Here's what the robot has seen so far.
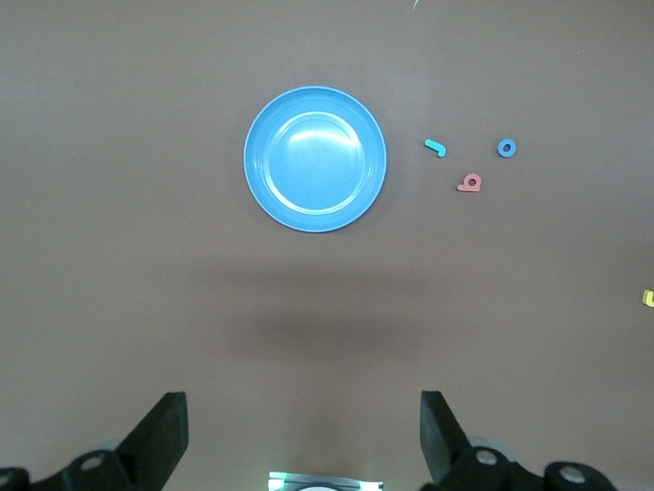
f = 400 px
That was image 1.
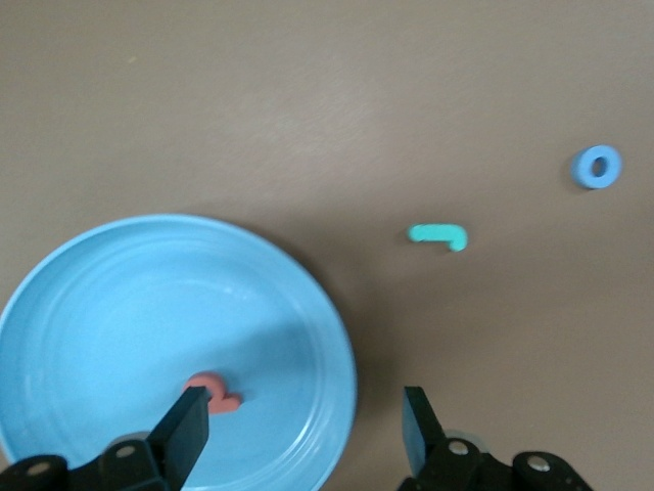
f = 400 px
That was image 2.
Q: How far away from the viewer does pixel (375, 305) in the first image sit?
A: about 23.9 in
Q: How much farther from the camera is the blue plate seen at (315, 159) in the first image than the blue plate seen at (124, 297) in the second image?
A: 13.3 in
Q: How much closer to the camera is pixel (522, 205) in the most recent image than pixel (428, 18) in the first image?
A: 11.6 in
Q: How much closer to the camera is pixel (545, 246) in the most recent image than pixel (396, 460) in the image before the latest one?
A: 16.3 in
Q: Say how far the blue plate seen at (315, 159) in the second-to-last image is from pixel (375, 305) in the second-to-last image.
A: about 9.3 in
